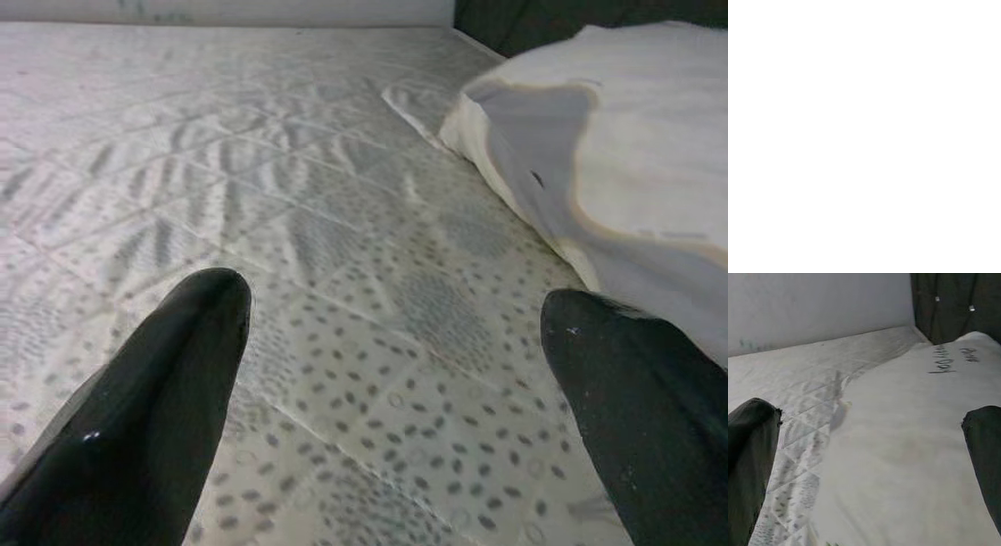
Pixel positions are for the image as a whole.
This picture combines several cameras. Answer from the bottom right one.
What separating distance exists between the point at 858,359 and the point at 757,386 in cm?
36.1

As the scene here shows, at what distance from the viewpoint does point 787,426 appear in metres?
0.673

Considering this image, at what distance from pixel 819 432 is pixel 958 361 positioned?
1.109 ft

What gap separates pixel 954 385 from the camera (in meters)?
0.342

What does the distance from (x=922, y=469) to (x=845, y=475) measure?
0.216ft

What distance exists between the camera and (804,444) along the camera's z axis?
597 mm

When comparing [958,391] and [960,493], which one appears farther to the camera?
[958,391]

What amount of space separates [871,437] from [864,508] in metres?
0.080

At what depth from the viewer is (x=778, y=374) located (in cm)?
101.8

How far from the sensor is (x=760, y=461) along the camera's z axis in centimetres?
8.2

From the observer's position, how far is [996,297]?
0.501 metres

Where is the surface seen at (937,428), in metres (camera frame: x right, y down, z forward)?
(0.069, 0.017, 0.275)

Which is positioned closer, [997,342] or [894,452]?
[894,452]

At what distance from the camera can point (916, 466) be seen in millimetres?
250

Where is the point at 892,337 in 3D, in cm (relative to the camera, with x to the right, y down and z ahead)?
(11.7, -30.1, 118.5)

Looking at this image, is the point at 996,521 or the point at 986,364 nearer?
the point at 996,521

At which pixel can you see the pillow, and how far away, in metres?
(920, 446), 0.267 metres

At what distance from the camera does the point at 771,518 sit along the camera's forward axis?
1.417 ft
